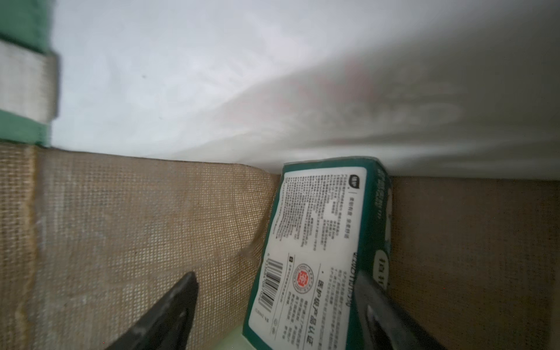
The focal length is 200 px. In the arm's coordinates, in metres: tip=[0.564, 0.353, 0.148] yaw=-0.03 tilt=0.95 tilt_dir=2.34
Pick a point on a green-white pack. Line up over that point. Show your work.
Green-white pack: at (329, 226)
Spot straight below the gripper: (328, 265)
Gap right in the picture: about -0.001 m
Gap up in the picture: about 0.023 m
Picture right, in the arm's axes = (cos(yaw), sin(yaw)) = (cos(-0.03), sin(-0.03)) = (1.000, -0.030)
Picture up, in the arm's axes = (-sin(yaw), cos(yaw)) = (0.030, 1.000)
Move = gap right * picture right + gap up * picture up = -0.001 * (1.000, -0.030) + 0.023 * (0.030, 1.000) = (0.000, 0.023) m
Goal = tip + move = (0.564, 0.353) + (0.000, 0.023) = (0.564, 0.376) m
Distance to move = sqrt(0.000^2 + 0.023^2) = 0.023 m
Lined up already (within 0.02 m)? 0.023 >= 0.02, so no
